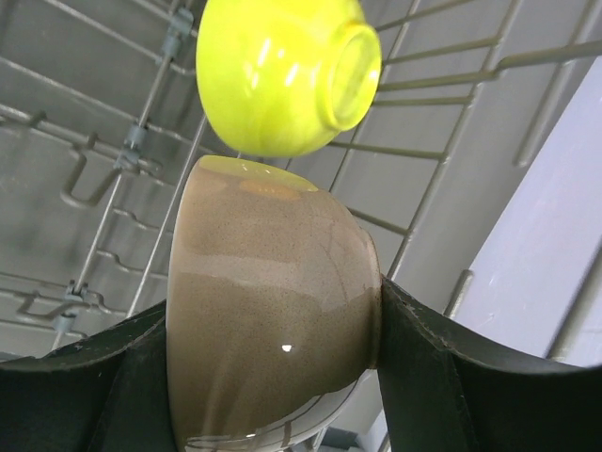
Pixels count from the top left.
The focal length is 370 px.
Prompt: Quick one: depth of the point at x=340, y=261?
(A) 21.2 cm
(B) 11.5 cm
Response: (B)

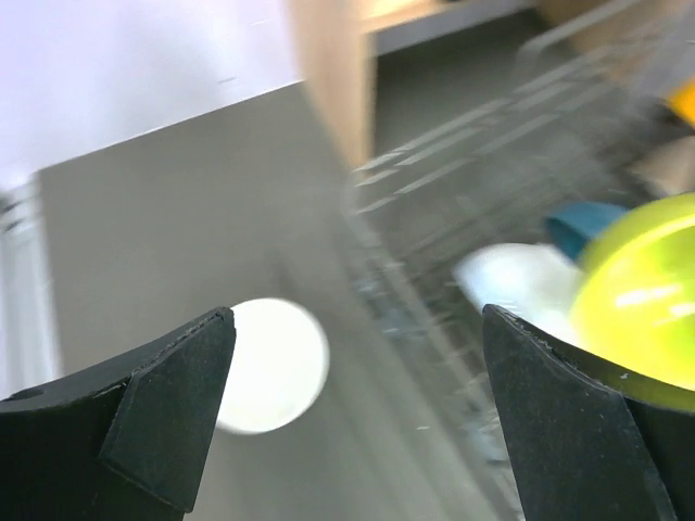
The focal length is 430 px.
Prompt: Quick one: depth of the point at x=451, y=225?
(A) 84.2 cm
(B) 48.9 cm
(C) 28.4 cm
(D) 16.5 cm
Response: (B)

